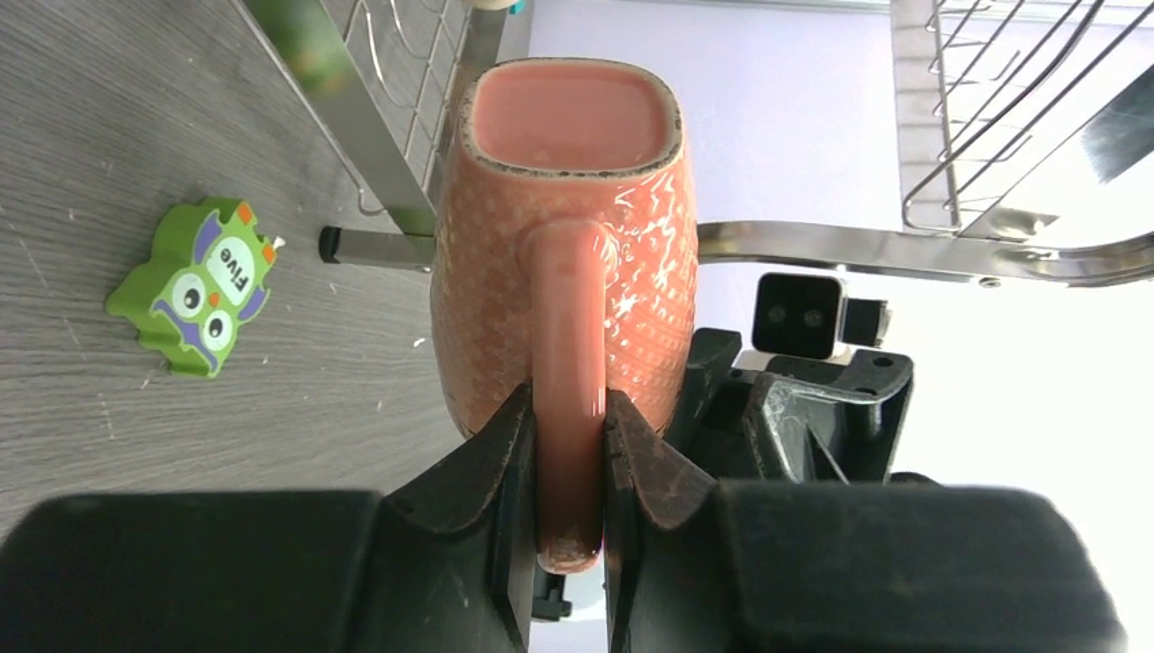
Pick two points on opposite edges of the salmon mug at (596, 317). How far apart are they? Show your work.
Actual span ≈ 6.6 cm
Edge pixels: (431, 306), (693, 324)
Span in pixels = sqrt((693 - 431)^2 + (324 - 306)^2) = 263 px
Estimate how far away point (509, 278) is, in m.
0.125
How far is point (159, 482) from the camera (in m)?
0.248
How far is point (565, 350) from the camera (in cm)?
11.3
